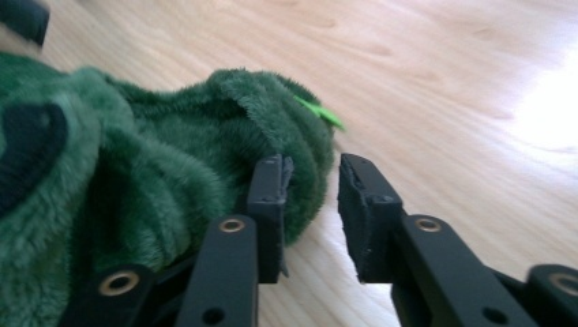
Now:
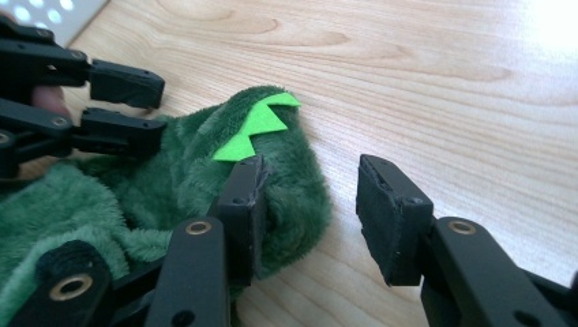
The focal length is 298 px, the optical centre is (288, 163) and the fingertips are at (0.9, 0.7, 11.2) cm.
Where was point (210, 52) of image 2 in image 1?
[270, 27]
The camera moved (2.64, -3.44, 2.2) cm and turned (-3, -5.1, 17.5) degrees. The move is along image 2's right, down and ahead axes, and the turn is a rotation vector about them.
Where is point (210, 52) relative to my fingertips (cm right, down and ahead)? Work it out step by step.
Match in image 1: (270, 27)
Lens distortion: small
With the camera's turn undone = (270, 27) rotated by (3, 5.1, -17.5) degrees = (253, 17)
Shift in x = 253 - 210 = 43 px
Pixels from centre = 253 - 288 = -35 px
Depth = (focal length * move right - pixels from centre * move ahead) / shift = (298 * 2.64 - (-35) * 2.2) / 43 = (786.72 - (-77)) / 43 = 863.72 / 43 = 20.1 cm
Right of the camera = (x - centre x) * depth / focal length = (210 - 288) * 20.1 / 298 = -5.3 cm
Down from the camera = (y - centre y) * depth / focal length = (52 - 163) * 20.1 / 298 = -7.5 cm
Offset = (right, down, depth) - fingertips = (-5.3, -7.5, 20.1) - (0.9, 0.7, 11.2) = (-6.2, -8.2, 8.9) cm
Between the fingers? no
